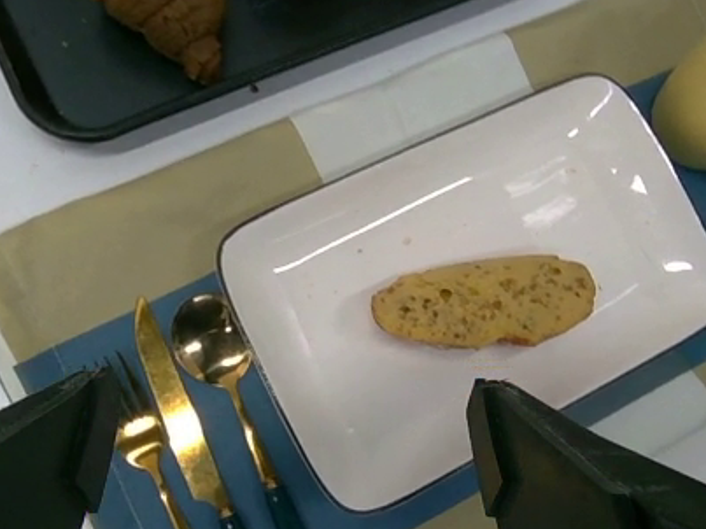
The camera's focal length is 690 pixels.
distance from camera to the white plate near <580, 179>: 39.2 cm
distance camera to the surface at <104, 70>: 36.9 cm
distance camera to the surface at <30, 98>: 34.2 cm
the surface at <125, 268> distance to camera: 34.1 cm
the surface at <692, 58> camera distance: 38.4 cm
the surface at <181, 470> camera depth: 32.6 cm
viewer distance to the surface at <335, 232>: 35.8 cm
